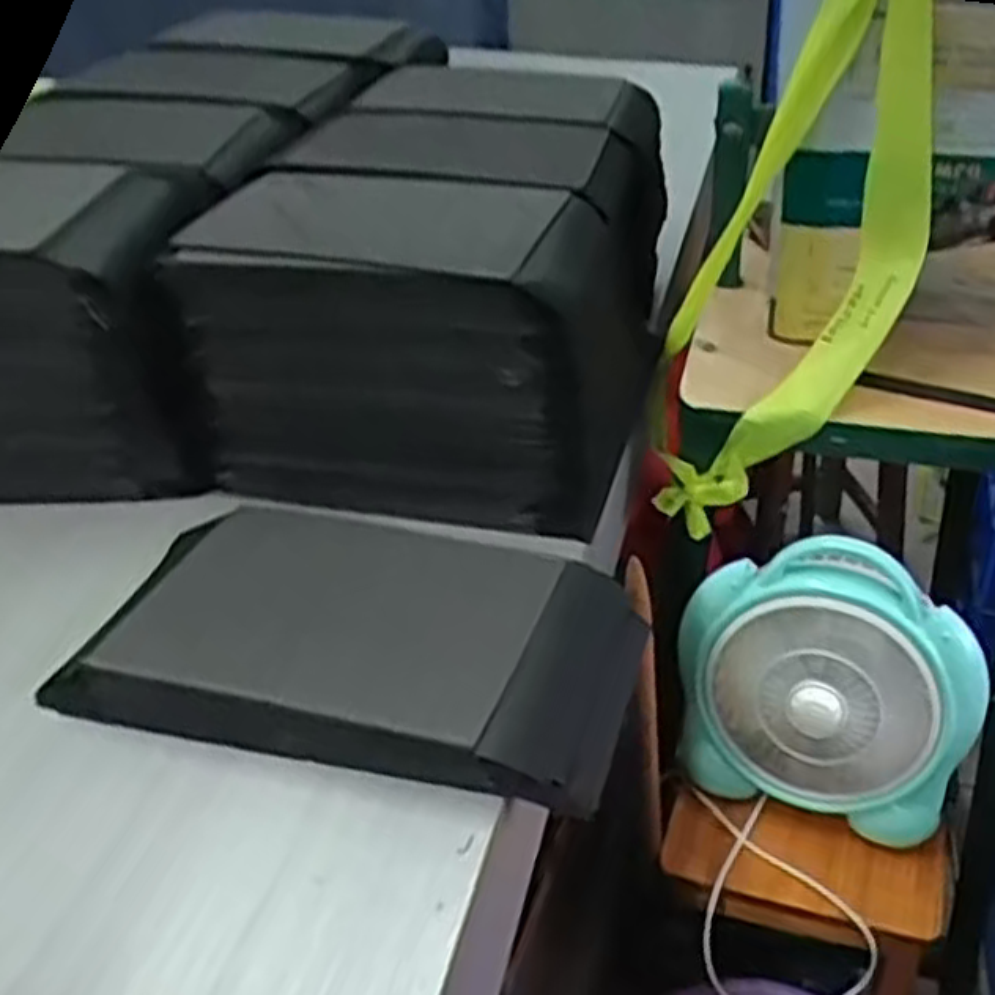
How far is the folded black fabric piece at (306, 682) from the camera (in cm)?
60.7
